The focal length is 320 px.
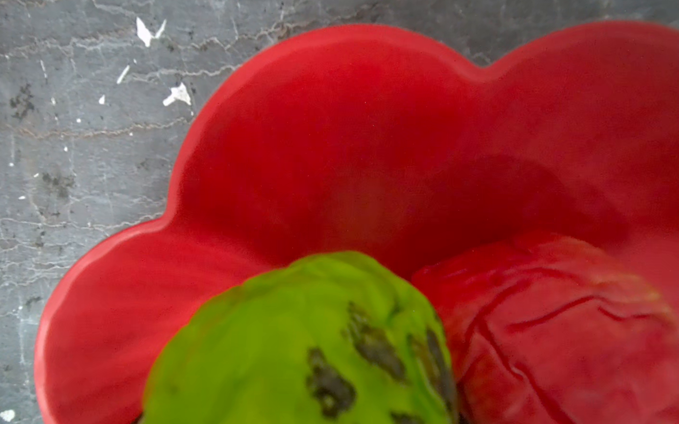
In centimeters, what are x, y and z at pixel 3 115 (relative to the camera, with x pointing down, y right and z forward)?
(-3.7, -13.7, 11.8)

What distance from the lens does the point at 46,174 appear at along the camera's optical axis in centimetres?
12.3

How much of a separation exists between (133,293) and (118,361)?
0.026 metres

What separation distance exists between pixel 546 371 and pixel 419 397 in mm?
36

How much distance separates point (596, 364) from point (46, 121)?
196 mm

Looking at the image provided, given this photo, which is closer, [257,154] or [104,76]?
[257,154]

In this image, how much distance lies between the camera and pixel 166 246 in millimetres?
89

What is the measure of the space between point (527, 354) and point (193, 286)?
100mm

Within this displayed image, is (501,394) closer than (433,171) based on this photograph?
Yes

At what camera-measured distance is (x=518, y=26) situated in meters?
0.132

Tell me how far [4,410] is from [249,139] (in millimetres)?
185

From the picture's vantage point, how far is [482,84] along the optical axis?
0.085 m

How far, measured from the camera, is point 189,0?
0.389 feet

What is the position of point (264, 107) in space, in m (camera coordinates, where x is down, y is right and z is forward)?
(-0.026, -0.020, 0.084)

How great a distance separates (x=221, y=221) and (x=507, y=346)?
8.3cm

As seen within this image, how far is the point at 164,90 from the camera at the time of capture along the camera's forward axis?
0.403 feet

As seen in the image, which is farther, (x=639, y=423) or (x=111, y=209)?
(x=111, y=209)

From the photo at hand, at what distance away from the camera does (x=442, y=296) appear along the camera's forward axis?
0.099 meters

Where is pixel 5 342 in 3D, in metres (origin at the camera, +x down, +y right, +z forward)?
(0.057, -0.157, 0.133)

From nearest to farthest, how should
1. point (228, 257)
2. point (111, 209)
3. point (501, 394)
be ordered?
point (501, 394) → point (228, 257) → point (111, 209)

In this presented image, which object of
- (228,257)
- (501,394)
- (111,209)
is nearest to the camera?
(501,394)

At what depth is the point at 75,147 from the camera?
0.123 m

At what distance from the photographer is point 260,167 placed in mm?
95
